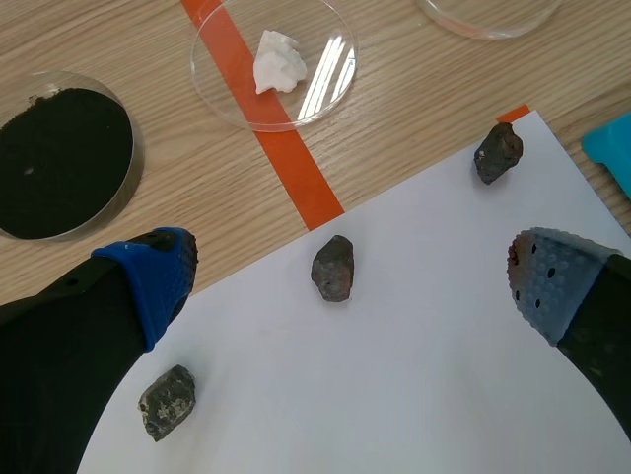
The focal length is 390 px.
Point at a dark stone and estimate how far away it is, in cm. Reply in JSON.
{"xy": [333, 264], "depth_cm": 16.2}
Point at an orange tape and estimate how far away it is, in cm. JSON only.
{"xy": [310, 192], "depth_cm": 19.5}
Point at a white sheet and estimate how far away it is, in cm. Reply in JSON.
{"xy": [424, 374], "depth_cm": 17.7}
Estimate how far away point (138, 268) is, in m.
0.085
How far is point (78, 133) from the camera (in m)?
0.200
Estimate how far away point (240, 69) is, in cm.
21.0
